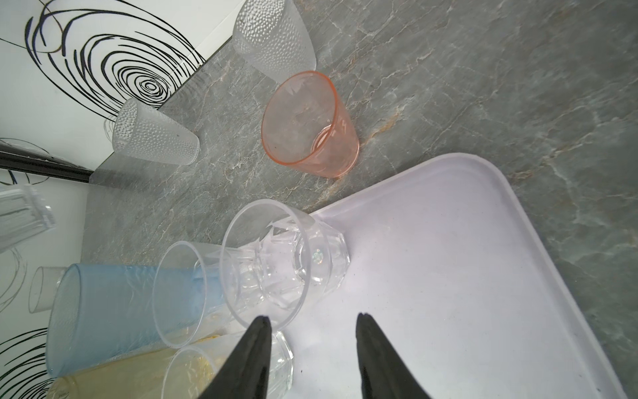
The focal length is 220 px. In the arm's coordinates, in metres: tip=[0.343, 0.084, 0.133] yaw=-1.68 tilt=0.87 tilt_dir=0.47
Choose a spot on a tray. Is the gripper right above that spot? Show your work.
Tray: pixel (453, 276)
Where the gripper would land: (384, 288)
Gap right in the image ≈ 0.052 m
Gap up in the image ≈ 0.011 m
Image right, in the arm's axes = (cos(yaw), sin(yaw)) = (cos(-1.68), sin(-1.68)) = (-0.109, -0.994)
Image up, in the arm's axes = (-sin(yaw), cos(yaw)) = (0.994, -0.109)
Move = gap right × image right + gap up × image up = 0.052 × (-0.109, -0.994) + 0.011 × (0.994, -0.109) = (0.005, -0.053) m
New position = tip + move = (0.343, 0.084) + (0.005, -0.053) = (0.348, 0.031) m
Length of the move = √(0.005² + (-0.053)²) = 0.053 m
Lined up (within 0.02 m)? 0.053 ≥ 0.02, so no
